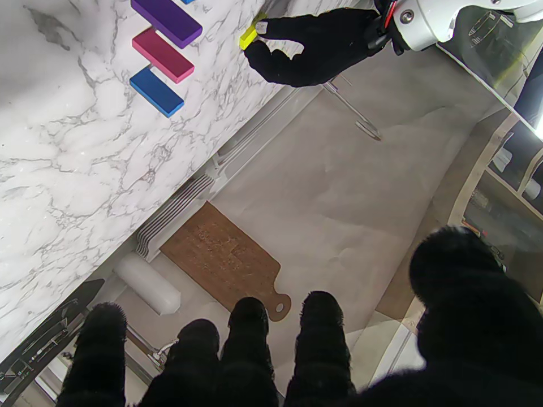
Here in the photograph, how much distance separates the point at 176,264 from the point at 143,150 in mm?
368

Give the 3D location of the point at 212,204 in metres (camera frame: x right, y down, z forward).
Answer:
(-0.146, 0.002, 0.744)

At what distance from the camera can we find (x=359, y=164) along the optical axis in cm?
91.6

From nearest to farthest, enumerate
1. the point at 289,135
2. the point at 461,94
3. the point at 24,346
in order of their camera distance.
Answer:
the point at 24,346 < the point at 289,135 < the point at 461,94

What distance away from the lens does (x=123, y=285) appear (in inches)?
24.78

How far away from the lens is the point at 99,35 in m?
0.18

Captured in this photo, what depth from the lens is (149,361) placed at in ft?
1.94

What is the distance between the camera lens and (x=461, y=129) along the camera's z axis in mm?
1113

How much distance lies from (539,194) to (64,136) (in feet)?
4.70

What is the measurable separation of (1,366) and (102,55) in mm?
615

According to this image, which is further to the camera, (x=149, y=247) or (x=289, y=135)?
(x=289, y=135)

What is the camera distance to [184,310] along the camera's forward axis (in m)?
0.64

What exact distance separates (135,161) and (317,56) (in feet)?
0.82

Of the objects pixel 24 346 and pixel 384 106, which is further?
pixel 384 106

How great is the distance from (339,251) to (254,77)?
46.5 centimetres

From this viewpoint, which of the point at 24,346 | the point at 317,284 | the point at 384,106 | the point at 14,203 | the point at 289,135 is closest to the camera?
the point at 14,203

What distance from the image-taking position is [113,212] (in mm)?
437

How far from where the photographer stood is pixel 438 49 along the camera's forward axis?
3.829 ft

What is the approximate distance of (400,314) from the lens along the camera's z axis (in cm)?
77.5

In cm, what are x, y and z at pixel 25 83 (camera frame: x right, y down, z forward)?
(-13.8, -6.7, 15.9)

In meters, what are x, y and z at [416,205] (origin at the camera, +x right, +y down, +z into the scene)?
(0.409, 0.006, 0.934)

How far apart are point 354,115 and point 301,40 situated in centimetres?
66.3

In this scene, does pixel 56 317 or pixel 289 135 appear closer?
pixel 56 317
